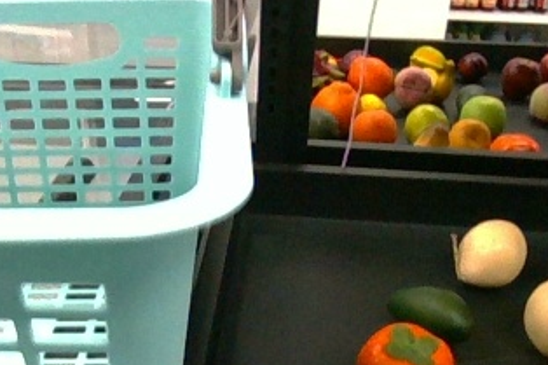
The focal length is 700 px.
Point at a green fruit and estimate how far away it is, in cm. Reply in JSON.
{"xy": [437, 309], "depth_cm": 73.3}
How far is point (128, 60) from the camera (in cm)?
48.7
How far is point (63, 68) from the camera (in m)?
0.49
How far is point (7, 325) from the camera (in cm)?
23.5
